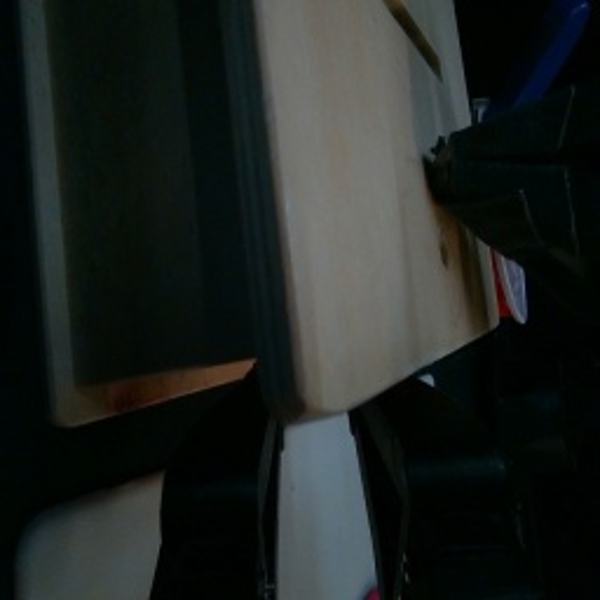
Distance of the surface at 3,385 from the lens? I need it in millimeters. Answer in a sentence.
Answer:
Relative to the camera, the surface at 3,385 sits at a depth of 103 mm.
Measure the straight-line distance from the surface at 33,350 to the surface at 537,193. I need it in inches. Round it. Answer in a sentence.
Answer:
The distance of the surface at 33,350 from the surface at 537,193 is about 6 in.
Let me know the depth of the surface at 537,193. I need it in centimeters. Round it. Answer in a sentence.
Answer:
The distance between the lens and the surface at 537,193 is 11 cm.
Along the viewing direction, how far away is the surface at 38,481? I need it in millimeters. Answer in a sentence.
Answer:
The distance from the camera to the surface at 38,481 is 107 mm.
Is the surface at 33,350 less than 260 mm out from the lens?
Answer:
yes
